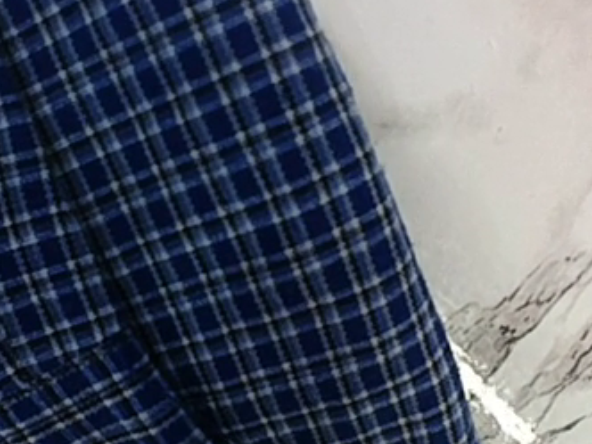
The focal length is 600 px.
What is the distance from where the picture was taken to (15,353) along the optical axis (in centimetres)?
8.2

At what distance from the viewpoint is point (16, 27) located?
0.244ft

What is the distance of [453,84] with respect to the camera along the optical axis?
0.324 ft

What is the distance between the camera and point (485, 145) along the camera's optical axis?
4.07 inches

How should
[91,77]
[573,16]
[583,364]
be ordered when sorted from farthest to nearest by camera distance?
[583,364], [573,16], [91,77]

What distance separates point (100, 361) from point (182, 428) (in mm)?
17

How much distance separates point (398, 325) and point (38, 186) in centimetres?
5.7

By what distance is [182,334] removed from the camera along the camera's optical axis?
89 mm

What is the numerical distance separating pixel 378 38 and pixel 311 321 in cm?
4.6

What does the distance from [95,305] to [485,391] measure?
80mm

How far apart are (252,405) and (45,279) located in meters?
0.038

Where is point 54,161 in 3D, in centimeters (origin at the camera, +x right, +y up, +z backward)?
(-3.4, 0.9, -8.1)

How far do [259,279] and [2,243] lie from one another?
0.123 ft

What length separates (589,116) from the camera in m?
0.107

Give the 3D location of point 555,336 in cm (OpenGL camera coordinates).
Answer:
(5.6, -2.4, -12.0)

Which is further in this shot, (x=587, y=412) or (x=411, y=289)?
(x=587, y=412)

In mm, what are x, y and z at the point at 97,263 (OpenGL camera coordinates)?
(-30, -6, -87)

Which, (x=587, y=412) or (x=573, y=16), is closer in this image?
(x=573, y=16)

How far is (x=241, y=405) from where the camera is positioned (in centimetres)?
9.3

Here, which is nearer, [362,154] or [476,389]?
[362,154]

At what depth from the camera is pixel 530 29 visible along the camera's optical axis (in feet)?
0.326

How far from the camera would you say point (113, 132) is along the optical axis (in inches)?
3.13

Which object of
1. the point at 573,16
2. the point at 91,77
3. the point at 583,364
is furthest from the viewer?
the point at 583,364
